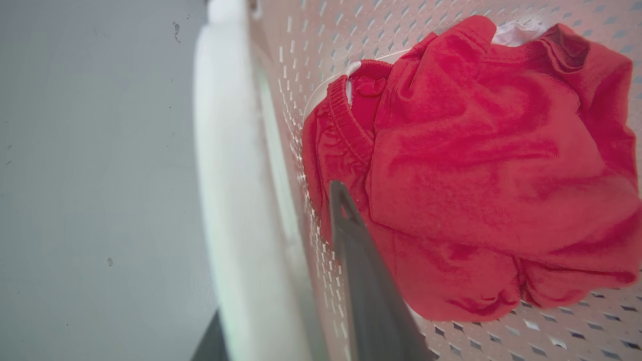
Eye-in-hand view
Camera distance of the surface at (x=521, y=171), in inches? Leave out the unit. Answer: 7.1
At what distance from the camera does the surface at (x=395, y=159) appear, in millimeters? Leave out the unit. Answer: 202
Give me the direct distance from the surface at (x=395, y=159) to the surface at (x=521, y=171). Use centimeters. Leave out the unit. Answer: 9.1
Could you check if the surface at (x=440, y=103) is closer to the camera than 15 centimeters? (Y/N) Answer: N.
